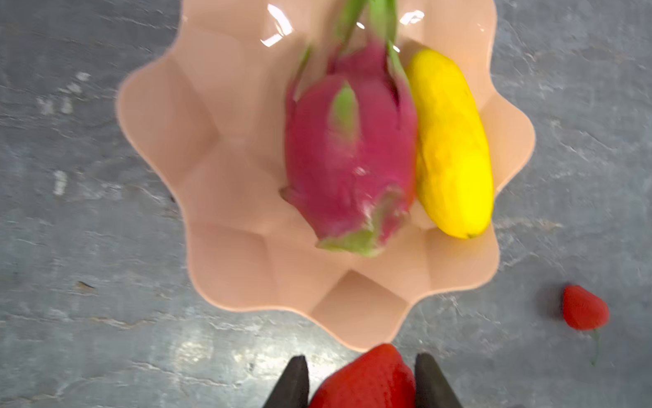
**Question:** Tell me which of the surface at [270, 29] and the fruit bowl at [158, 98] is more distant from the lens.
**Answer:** the surface at [270, 29]

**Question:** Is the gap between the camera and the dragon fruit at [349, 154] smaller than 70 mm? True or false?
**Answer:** false

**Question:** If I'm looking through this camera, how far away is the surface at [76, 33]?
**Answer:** 210 mm

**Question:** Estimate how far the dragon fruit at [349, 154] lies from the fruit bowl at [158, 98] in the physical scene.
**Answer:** 106 mm

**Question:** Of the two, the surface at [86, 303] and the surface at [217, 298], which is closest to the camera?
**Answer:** the surface at [217, 298]

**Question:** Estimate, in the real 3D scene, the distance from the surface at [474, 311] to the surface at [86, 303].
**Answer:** 314 mm

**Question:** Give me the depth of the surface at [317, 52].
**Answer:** 214 mm

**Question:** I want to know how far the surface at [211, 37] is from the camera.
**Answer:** 181 mm

